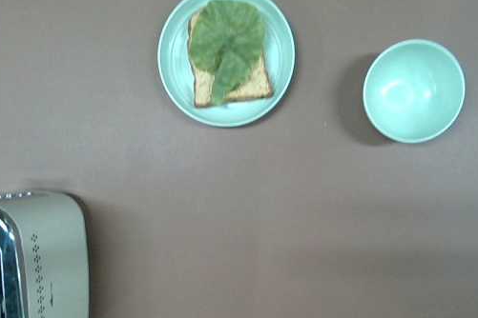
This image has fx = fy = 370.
I'd like to know the width of the pale blue cup. (Unit: inches) Return JSON. Answer: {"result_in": 5.2}
Which one is farther, camera-wise: the pale blue cup or the toaster? Return JSON. Answer: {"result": "pale blue cup"}
